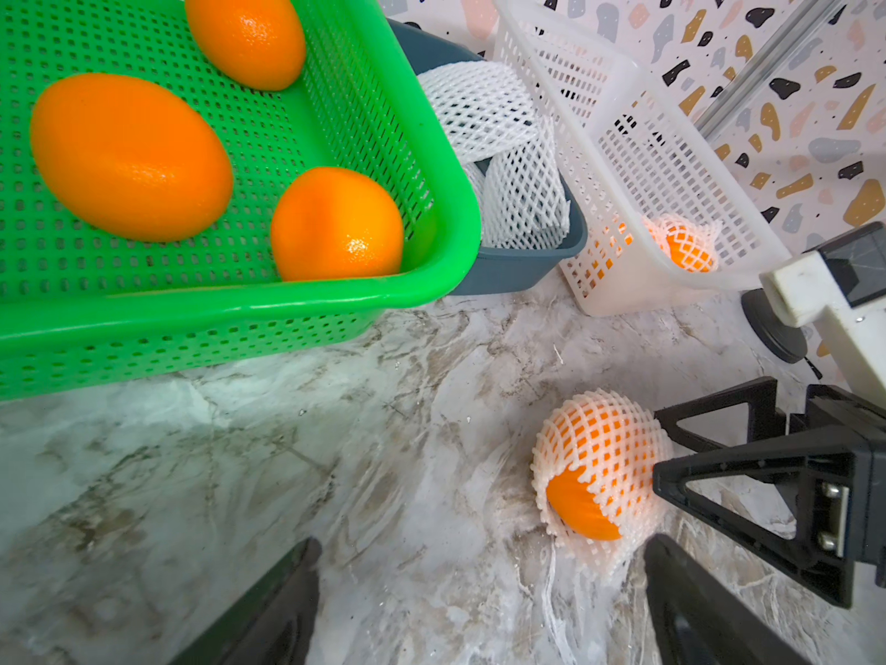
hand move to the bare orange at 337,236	left by 0.071 meters; up by 0.050 meters; forward by 0.125 meters
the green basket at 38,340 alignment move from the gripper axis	left by 0.113 meters; up by 0.047 meters
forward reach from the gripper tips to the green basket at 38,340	0.023 meters
